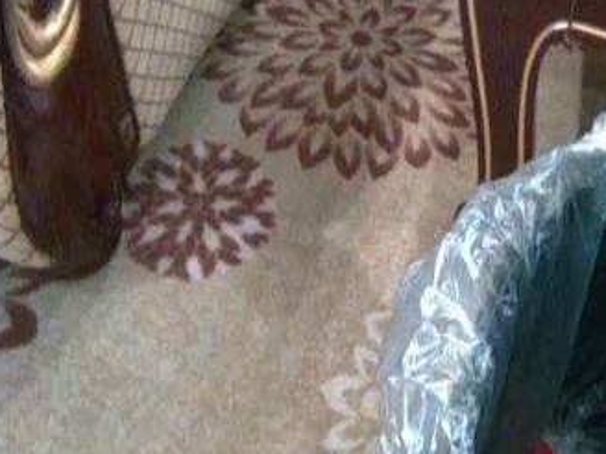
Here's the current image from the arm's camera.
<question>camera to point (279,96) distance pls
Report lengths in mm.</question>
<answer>1035mm</answer>
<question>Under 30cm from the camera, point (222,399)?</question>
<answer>No</answer>
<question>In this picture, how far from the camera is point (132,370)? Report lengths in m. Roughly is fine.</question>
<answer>0.75m</answer>
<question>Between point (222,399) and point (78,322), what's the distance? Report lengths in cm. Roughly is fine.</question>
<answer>20cm</answer>
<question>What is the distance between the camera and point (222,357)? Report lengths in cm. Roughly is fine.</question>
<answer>76cm</answer>
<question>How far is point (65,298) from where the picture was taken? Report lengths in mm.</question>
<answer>818mm</answer>
